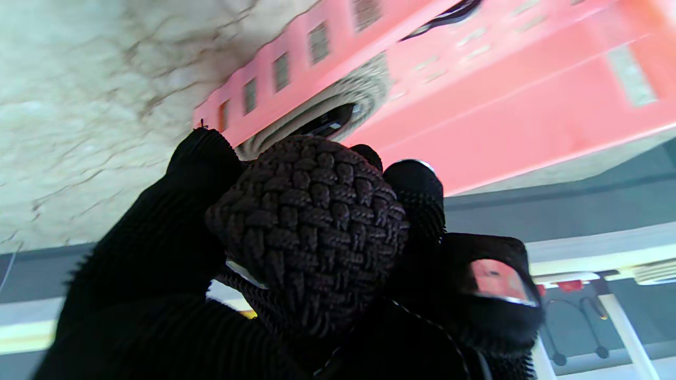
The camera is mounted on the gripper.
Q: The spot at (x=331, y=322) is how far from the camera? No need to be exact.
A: 3 inches
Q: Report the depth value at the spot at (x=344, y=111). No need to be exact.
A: 6 inches
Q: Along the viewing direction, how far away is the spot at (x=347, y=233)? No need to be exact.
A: 3 inches
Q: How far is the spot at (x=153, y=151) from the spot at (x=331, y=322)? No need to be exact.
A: 10 inches
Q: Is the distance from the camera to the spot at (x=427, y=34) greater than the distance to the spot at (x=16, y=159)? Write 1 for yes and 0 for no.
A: 0
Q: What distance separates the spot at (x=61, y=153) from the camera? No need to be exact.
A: 9 inches
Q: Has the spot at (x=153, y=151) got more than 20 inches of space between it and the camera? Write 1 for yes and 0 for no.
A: 0
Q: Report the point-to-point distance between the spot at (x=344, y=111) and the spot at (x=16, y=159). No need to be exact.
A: 11 inches
